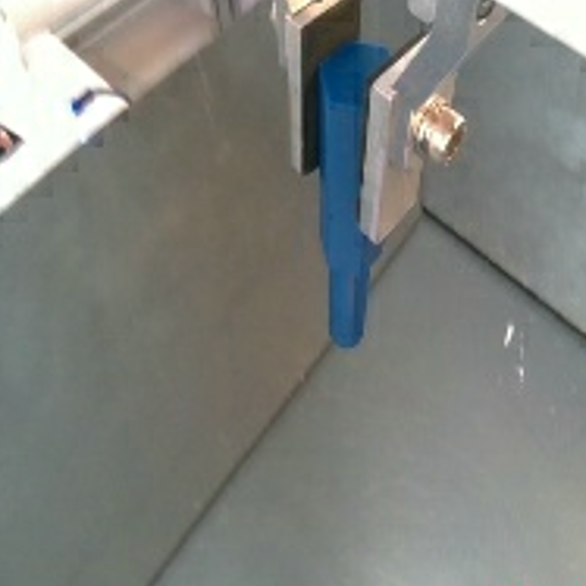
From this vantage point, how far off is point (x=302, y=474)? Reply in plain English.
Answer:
Relative to the camera, point (x=302, y=474) sits at a depth of 38.5cm.
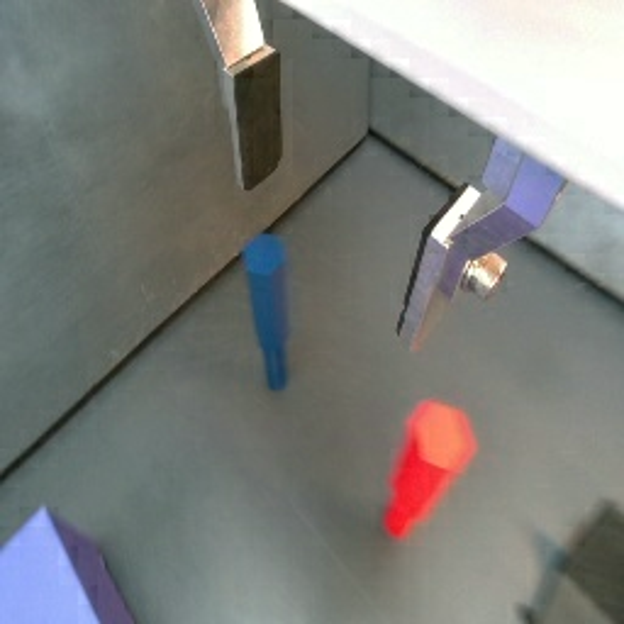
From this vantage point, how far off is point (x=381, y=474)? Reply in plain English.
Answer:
Relative to the camera, point (x=381, y=474) sits at a depth of 24.6cm.
